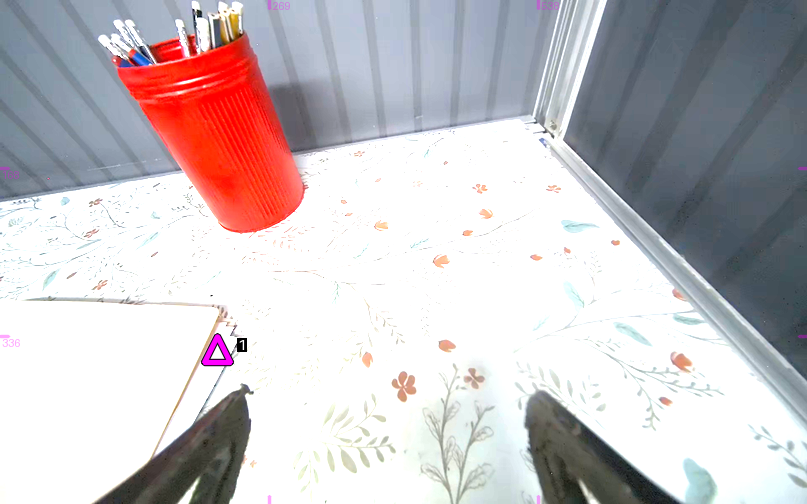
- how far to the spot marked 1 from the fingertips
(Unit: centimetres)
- around 18.5 centimetres
